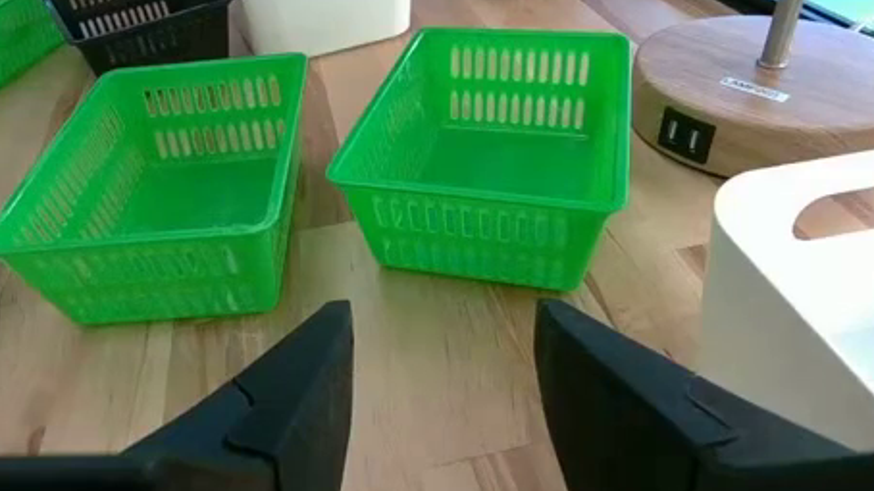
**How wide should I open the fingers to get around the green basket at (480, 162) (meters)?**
Just about 0.114 meters.

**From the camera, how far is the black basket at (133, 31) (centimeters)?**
40.6 centimeters or so.

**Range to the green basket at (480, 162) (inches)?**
13.5 inches or so.

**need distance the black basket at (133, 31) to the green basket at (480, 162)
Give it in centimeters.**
approx 24.4 centimeters

